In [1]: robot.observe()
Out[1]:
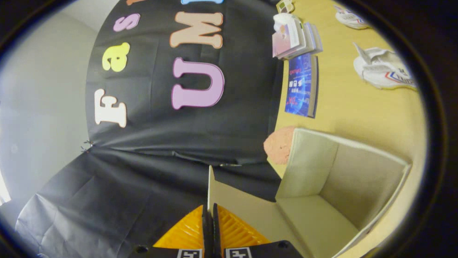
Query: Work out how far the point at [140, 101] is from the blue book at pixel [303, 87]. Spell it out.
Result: eighty-eight centimetres
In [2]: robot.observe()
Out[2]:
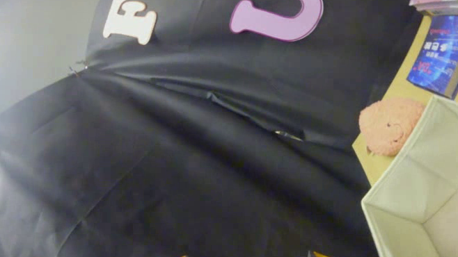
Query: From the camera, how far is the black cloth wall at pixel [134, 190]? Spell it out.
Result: fifty-four centimetres
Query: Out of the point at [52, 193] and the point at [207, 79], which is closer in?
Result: the point at [52, 193]
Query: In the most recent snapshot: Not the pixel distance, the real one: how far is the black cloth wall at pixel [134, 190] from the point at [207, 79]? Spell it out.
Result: fifty-seven centimetres
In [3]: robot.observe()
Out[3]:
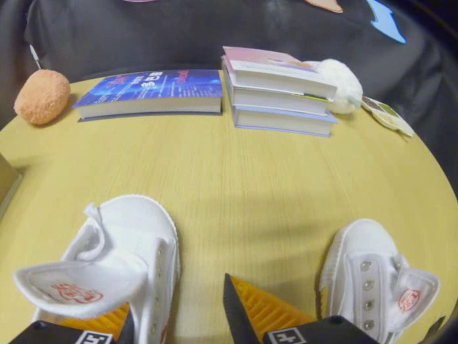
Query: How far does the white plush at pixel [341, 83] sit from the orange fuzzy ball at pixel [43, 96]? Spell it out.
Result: fifty-eight centimetres
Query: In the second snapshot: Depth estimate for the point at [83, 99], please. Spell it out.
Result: eighty-three centimetres
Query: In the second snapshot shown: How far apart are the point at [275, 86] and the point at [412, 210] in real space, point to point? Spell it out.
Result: sixty-eight centimetres
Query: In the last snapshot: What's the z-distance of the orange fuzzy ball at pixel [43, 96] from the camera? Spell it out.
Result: twenty-eight centimetres
